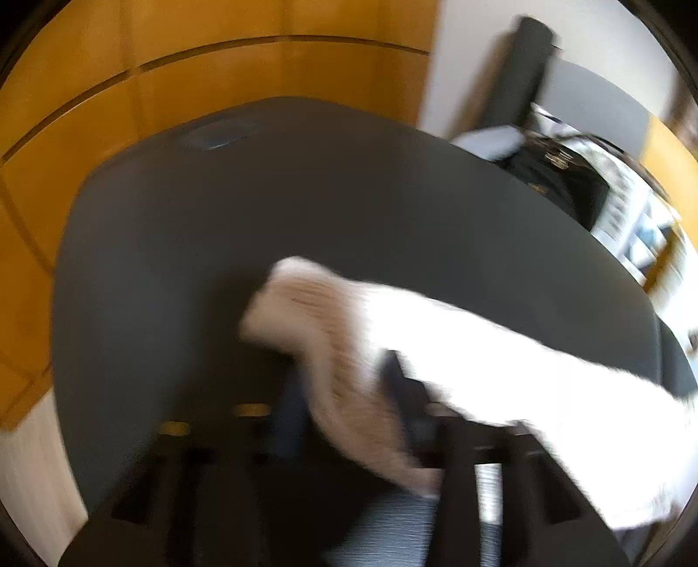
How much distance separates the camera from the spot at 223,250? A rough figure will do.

About 156 mm.

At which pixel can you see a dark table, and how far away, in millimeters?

306,196, 198 mm

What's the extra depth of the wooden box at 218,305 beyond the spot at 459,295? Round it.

Not found.

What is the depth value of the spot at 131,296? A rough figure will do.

About 127 mm.

